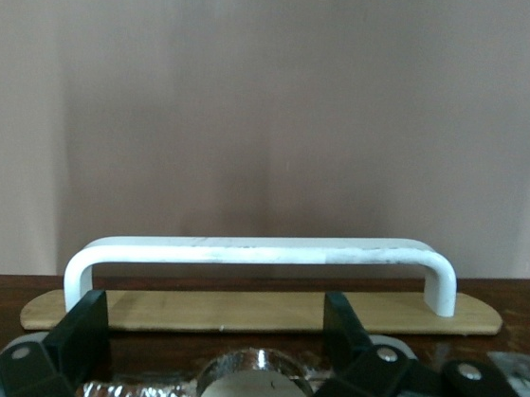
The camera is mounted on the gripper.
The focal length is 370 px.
| the white loop handle left/right from fingers | 1.7 inches to the left |
| the white loop handle offset above or below gripper aim (wrist camera) | 1.1 inches up |
